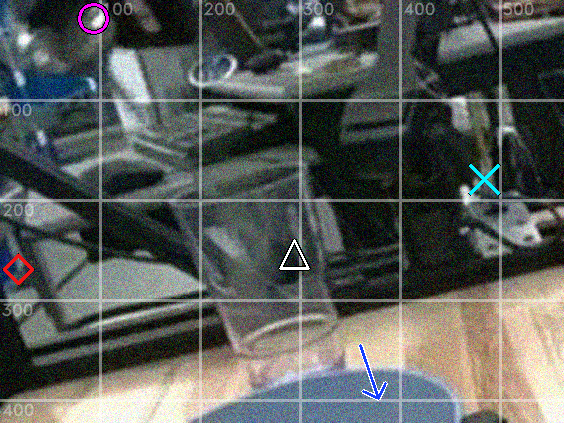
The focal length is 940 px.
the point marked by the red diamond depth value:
89.3 cm
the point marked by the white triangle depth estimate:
56.6 cm
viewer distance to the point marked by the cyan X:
78.3 cm
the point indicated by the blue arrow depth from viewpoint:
42.7 cm
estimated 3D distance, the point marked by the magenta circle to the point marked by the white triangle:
16.2 cm
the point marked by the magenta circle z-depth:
54.7 cm
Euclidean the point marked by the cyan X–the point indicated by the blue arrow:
39.4 cm
